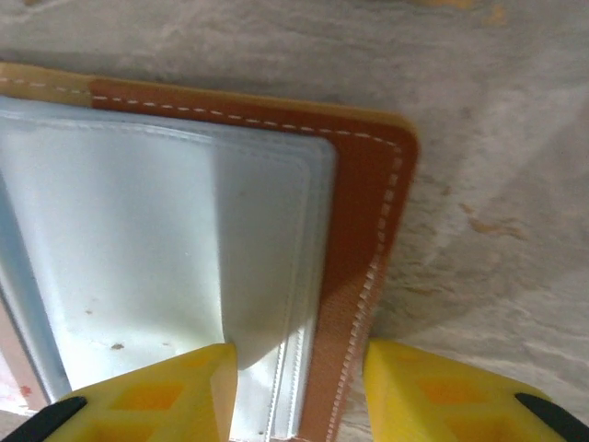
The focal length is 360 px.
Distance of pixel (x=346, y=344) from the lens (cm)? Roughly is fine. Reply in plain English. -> From where the picture was taken, pixel (x=346, y=344) is about 9 cm away.
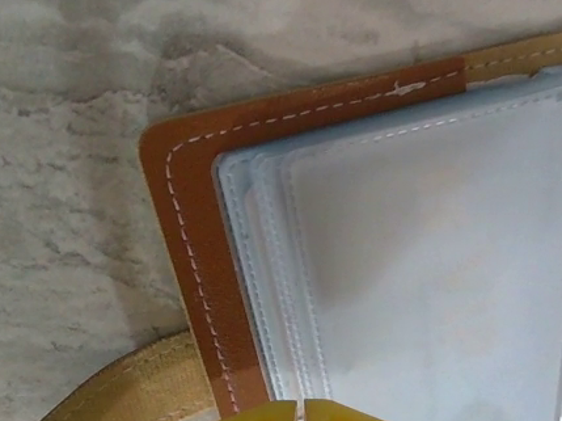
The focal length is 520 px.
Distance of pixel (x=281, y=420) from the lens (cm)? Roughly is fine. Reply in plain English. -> From where the picture was taken, pixel (x=281, y=420) is about 8 cm away.
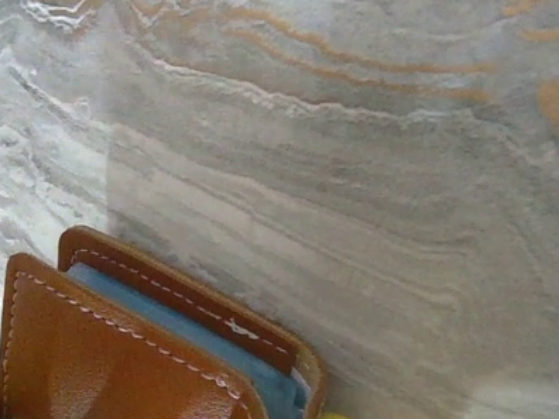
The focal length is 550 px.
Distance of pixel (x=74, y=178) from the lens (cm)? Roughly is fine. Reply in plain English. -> From where the picture was taken, pixel (x=74, y=178) is about 12 cm away.
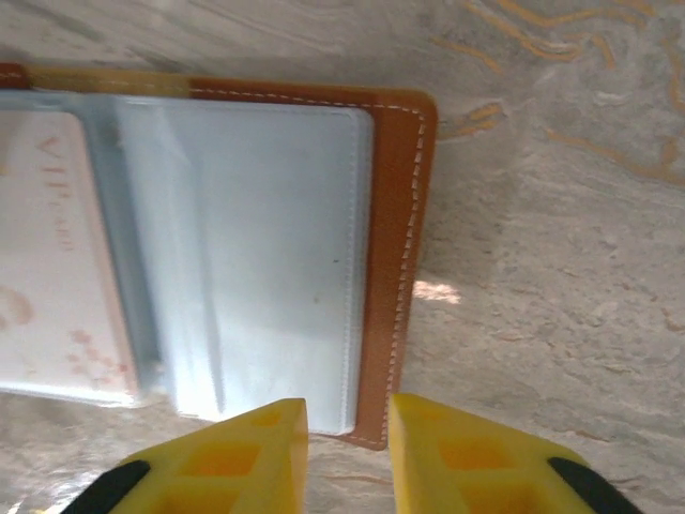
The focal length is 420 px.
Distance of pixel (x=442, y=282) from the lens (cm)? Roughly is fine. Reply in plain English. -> From where the picture was taken, pixel (x=442, y=282) is about 12 cm away.
